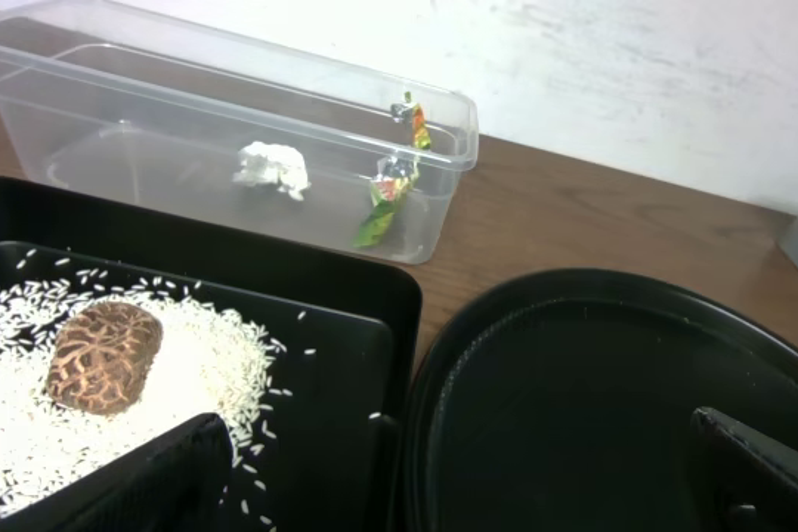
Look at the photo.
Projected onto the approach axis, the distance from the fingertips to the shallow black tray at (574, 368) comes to 19.4 cm.
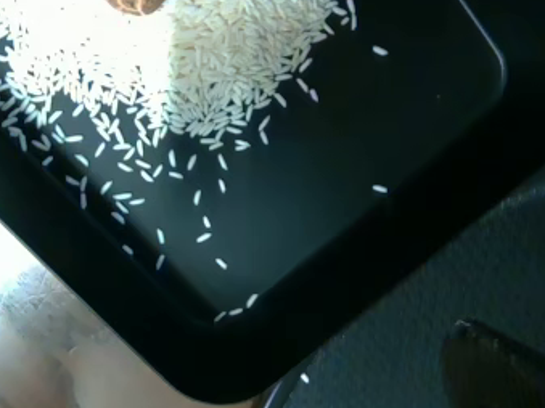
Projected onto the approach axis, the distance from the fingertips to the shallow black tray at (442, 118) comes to 12.8 cm.
